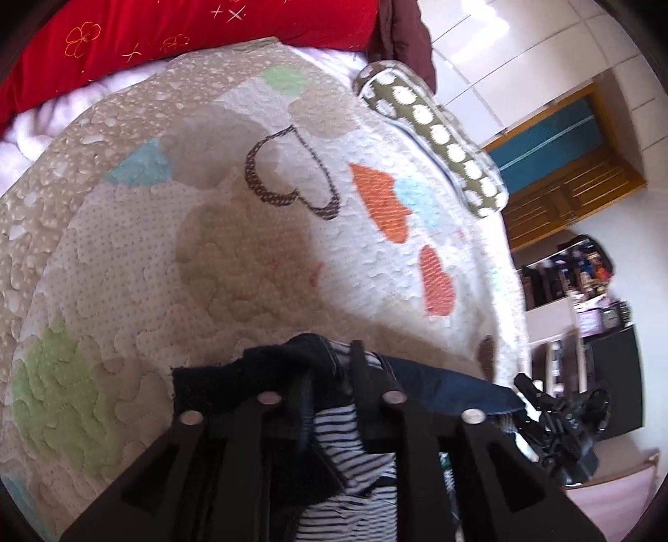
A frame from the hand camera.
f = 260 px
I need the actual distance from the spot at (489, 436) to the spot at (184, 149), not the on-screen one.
Roughly 247 millimeters

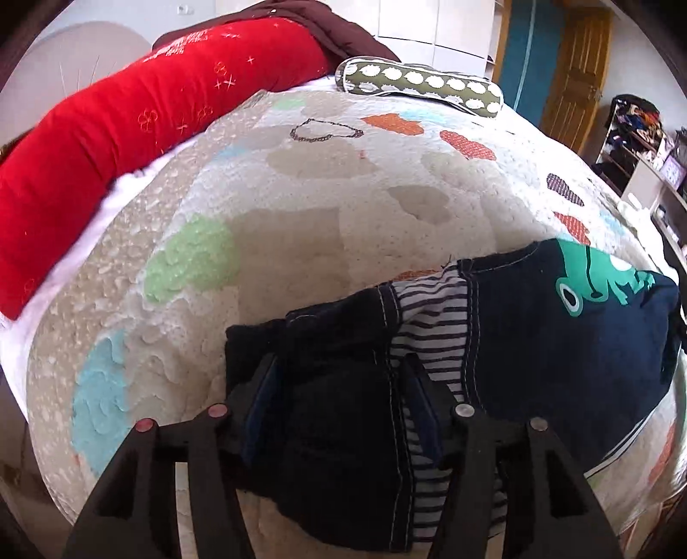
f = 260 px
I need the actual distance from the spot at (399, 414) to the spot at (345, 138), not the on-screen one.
Roughly 321 millimeters

